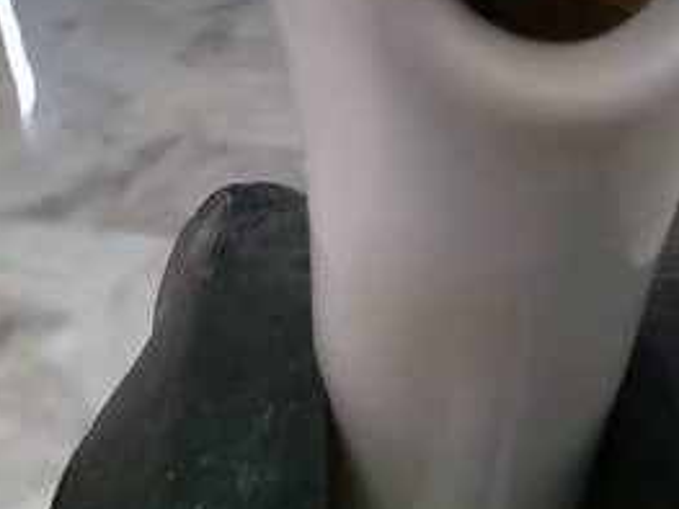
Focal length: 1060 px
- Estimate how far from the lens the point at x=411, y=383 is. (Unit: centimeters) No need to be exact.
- About 6 centimeters.
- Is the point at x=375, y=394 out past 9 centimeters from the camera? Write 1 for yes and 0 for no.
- 0
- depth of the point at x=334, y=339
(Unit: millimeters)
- Depth: 66 millimeters.
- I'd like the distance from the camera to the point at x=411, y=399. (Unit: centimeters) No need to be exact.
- The camera is 7 centimeters from the point at x=411, y=399.
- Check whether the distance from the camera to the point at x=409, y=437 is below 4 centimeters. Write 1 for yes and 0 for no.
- 0
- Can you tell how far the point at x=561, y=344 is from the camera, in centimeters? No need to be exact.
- The camera is 6 centimeters from the point at x=561, y=344.
